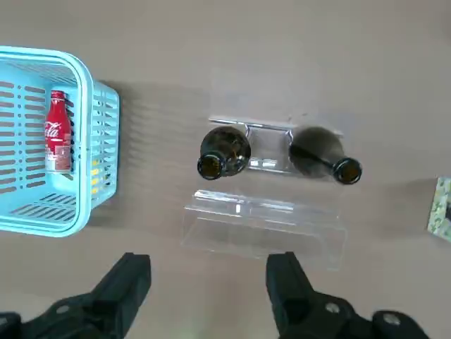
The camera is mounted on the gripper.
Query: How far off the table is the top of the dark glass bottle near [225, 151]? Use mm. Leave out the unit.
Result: 348
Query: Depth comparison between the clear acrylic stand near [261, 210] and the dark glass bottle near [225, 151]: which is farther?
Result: clear acrylic stand
